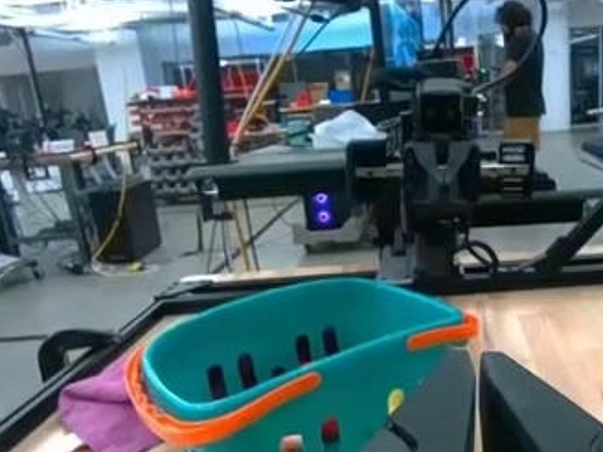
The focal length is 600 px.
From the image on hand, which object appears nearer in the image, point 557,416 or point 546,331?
point 557,416

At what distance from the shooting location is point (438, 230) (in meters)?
0.714

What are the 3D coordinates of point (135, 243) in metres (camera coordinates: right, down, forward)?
(-0.983, 0.116, 3.883)

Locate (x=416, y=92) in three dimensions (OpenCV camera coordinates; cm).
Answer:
(11.1, -12.8, 57.1)

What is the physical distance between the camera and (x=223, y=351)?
20.59 inches

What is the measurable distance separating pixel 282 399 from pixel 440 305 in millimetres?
165

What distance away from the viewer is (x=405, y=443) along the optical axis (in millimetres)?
67

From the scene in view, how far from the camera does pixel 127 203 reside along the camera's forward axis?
12.628ft

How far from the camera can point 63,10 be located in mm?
4857

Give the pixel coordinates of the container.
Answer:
[296,397]

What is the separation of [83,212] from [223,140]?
292.4 cm

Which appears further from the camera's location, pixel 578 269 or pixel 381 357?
pixel 578 269

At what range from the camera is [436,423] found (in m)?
0.072

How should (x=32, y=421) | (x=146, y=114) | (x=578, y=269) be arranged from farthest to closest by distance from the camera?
1. (x=146, y=114)
2. (x=578, y=269)
3. (x=32, y=421)

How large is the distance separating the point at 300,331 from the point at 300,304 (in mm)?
26

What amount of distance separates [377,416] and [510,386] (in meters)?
0.325

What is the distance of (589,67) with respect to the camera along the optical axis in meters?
4.203

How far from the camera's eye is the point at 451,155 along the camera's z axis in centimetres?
55.6
